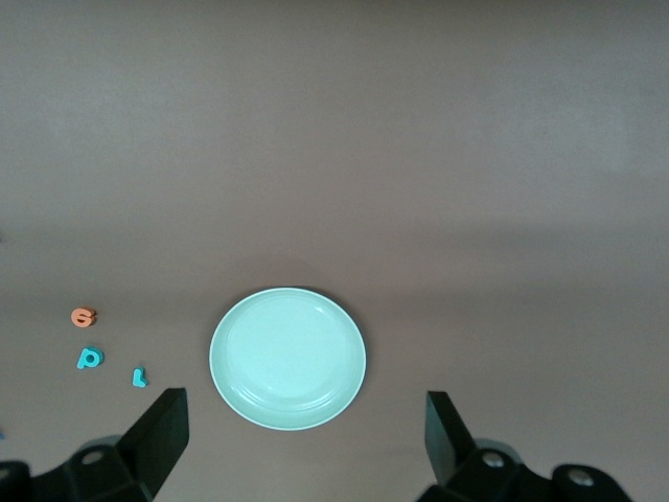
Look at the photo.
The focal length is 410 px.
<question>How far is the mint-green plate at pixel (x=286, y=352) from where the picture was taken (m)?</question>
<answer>Looking through the camera, the mint-green plate at pixel (x=286, y=352) is about 0.531 m away.</answer>
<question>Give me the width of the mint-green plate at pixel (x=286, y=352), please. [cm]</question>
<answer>For the mint-green plate at pixel (x=286, y=352), the width is 19.7 cm.</answer>
